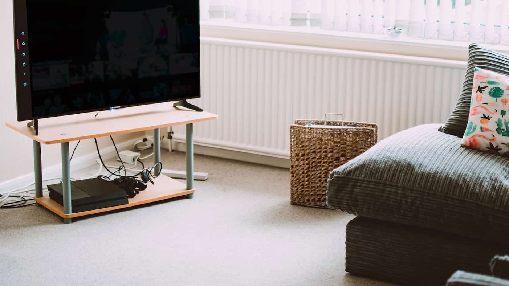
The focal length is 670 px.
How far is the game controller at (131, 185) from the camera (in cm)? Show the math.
Opposite edges: (115, 178), (134, 196)
Actual span ≈ 13.4 cm
Apparent span = √((134 - 115)² + (196 - 178)²) = 26 px
Distance from the camera = focal length · actual span / apparent span = 670 · 13.4 / 26 = 345.3 cm
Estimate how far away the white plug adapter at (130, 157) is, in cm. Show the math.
Opposite edges: (118, 153), (138, 158)
Actual span ≈ 12.6 cm
Apparent span = √((138 - 118)² + (158 - 153)²) = 21 px
Distance from the camera = focal length · actual span / apparent span = 670 · 12.6 / 21 = 402.0 cm
